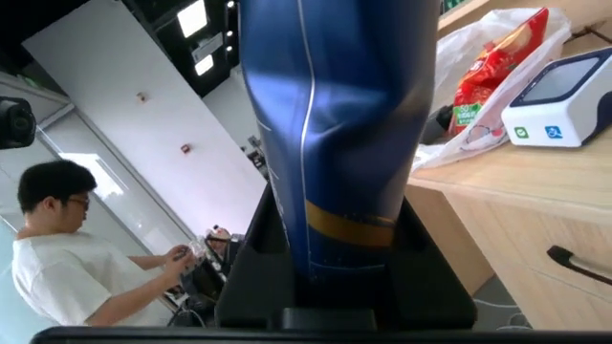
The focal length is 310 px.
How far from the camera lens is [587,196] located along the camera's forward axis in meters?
0.31

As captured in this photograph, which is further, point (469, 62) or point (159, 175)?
point (159, 175)

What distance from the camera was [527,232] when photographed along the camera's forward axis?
405 mm

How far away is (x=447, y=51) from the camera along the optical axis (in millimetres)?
640

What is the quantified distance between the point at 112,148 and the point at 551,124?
392.3 cm

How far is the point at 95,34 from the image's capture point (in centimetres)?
335.1

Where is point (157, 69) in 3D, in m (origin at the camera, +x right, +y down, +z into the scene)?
(-1.675, -1.184, 3.517)

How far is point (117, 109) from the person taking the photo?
344.3cm

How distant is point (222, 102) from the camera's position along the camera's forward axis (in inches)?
198.03

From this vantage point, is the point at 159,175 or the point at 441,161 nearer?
the point at 441,161

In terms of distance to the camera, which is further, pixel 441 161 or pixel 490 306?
pixel 490 306

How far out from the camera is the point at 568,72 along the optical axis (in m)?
0.39

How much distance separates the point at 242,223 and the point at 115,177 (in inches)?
57.44

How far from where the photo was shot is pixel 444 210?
1.31 m

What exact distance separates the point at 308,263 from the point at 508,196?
409 mm

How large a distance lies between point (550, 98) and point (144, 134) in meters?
3.80

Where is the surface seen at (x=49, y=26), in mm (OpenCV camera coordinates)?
(-2683, -1550, 3248)
